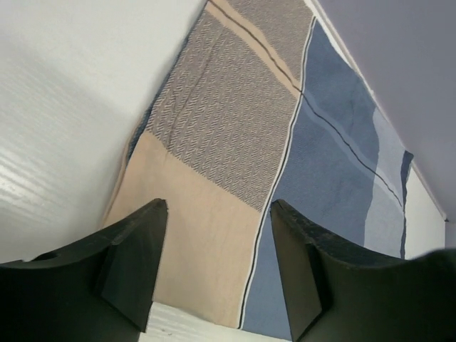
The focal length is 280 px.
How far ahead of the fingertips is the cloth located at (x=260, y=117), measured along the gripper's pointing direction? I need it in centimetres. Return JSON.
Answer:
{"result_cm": 15.3}
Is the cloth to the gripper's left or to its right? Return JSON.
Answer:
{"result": "right"}
